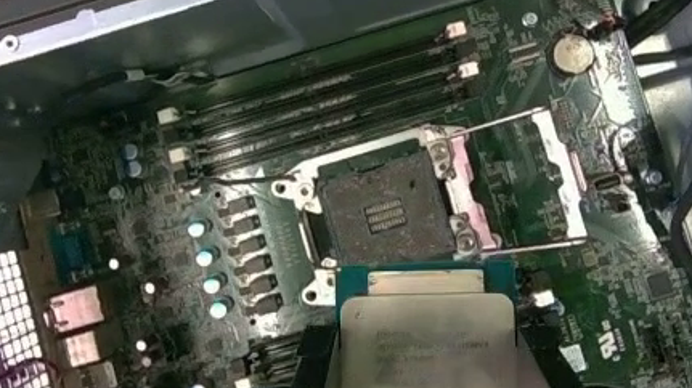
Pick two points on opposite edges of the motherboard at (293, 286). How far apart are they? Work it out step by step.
Actual size ≈ 30.2 cm
Endpoints: (60, 349), (670, 186)
Size in pixels = √((670 − 60)² + (349 − 186)²) = 631 px
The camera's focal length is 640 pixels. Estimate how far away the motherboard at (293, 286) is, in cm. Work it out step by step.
Distance from the camera = focal length × actual size ÷ size in pixels = 640 × 30.2 ÷ 631 = 30.6 cm
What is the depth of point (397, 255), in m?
0.32
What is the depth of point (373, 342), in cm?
15.5
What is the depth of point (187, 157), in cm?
30.8
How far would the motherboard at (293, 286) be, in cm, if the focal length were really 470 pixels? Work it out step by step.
Distance from the camera = focal length × actual size ÷ size in pixels = 470 × 30.2 ÷ 631 = 22.5 cm
